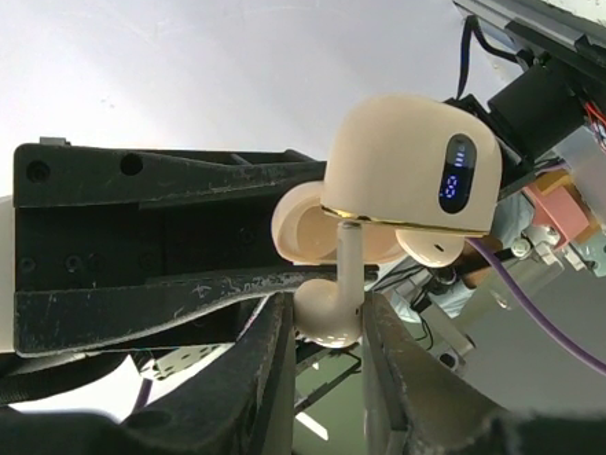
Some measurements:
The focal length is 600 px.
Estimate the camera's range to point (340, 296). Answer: That's 13.6 centimetres.
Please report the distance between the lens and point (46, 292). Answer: The camera is 20.0 centimetres from point (46, 292).
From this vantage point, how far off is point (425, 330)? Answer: I'd say 98.6 centimetres.
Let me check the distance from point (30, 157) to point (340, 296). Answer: They're about 12.7 centimetres apart.
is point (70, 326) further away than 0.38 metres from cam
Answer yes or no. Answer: No
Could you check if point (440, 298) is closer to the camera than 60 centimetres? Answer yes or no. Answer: No
